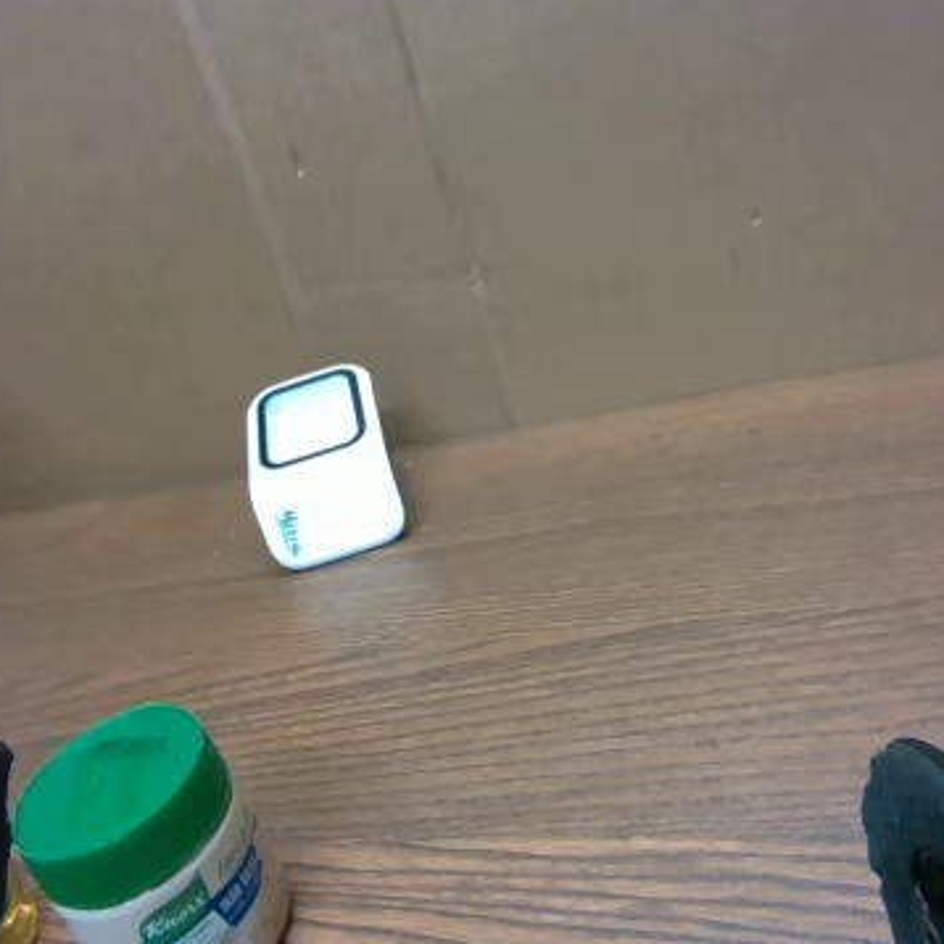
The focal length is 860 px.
sideways alignment to the jar at pixel (146,855): 9.5 cm left.
wrist cam up-down from the gripper's centerline to the jar at pixel (146,855): 14.2 cm down.
approach-axis distance from the gripper tips to the jar at pixel (146,855): 11.1 cm.
